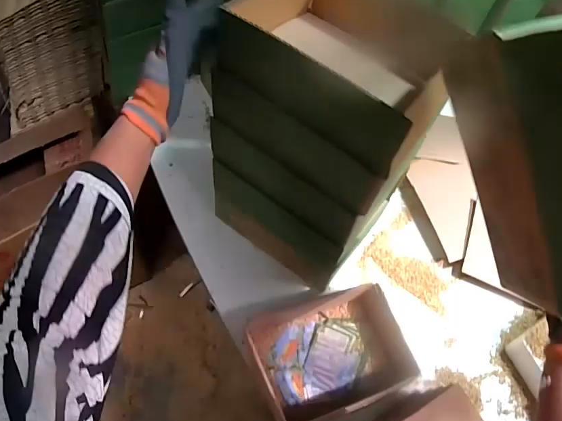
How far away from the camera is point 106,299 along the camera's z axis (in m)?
0.32

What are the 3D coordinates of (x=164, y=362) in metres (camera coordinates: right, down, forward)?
(-0.433, 0.505, 1.352)

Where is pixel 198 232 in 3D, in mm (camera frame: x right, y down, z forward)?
(-156, 39, 765)

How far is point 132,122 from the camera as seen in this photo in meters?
0.36

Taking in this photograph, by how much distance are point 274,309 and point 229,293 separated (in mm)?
83

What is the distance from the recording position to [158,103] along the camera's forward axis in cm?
36.7

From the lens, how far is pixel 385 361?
64.8 centimetres

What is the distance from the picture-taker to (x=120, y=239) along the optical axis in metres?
0.34

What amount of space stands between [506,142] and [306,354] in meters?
0.49

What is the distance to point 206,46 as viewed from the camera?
1.514 ft

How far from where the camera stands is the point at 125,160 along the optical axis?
14.38 inches

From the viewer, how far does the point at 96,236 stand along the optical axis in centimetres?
31.4

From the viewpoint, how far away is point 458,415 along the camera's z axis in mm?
499

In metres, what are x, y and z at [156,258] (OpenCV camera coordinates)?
(-0.479, 0.169, 1.525)

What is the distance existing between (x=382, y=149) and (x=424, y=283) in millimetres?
446
